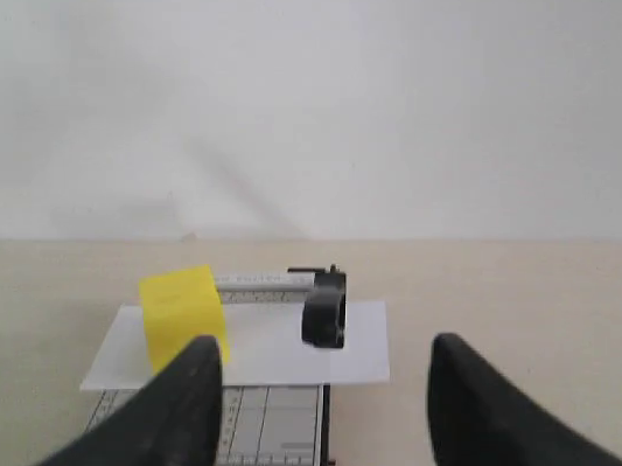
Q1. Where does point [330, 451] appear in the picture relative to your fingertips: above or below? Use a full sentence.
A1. In the picture, point [330, 451] is below the fingertips.

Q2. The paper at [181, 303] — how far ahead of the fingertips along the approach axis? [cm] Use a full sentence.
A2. The paper at [181, 303] lies ahead of the gripper tips, along the gripper axis, by 31.0 centimeters.

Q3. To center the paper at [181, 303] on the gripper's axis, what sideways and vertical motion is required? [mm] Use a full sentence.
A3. To line the gripper up with the paper at [181, 303] in its own frame, it should move 114 millimeters left and 151 millimeters down.

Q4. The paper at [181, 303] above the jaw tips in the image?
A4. Yes.

